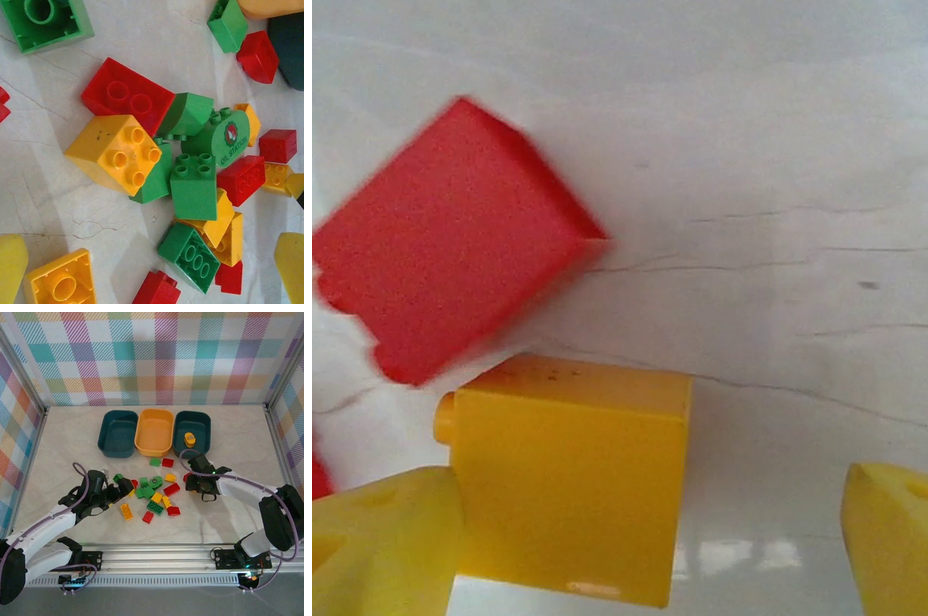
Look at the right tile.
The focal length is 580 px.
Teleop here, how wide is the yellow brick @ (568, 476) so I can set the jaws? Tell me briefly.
Roughly 3.6 centimetres.

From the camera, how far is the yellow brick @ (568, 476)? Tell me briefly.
It's roughly 9.0 centimetres from the lens.

